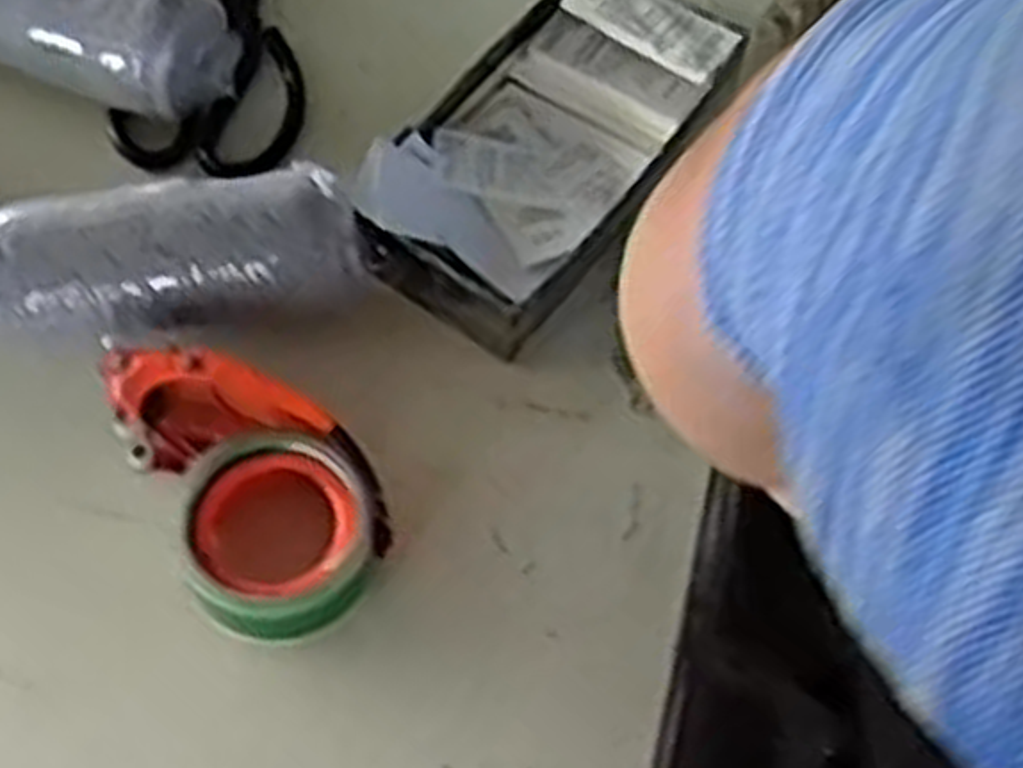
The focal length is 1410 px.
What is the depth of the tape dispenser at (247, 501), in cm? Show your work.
Edges: (153, 348), (296, 642)
Actual size ~ 15.3 cm
Size in the image = sqrt((296 - 153)**2 + (642 - 348)**2) = 327 px
Distance = focal length * actual size / size in the image = 1410 * 15.3 / 327 = 66.0 cm
